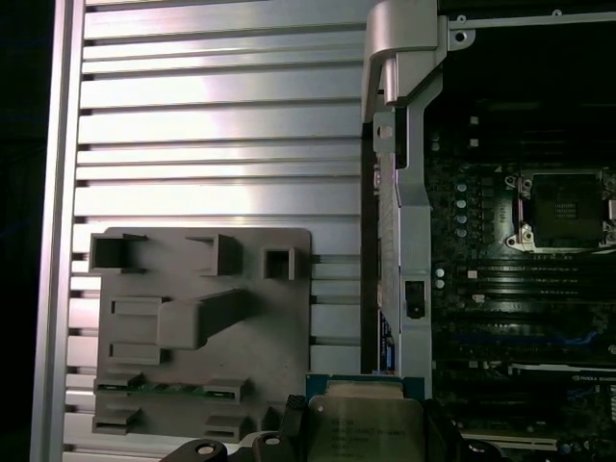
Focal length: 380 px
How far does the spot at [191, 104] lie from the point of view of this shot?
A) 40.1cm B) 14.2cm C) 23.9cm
A
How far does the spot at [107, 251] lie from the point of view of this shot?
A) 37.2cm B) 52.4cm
A
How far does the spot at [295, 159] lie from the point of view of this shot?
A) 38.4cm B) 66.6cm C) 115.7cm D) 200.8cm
A
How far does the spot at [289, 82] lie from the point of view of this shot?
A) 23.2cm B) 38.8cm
B
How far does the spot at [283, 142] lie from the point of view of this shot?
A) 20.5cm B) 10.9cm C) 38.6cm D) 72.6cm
C
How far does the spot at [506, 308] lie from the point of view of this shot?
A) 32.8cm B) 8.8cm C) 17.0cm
A
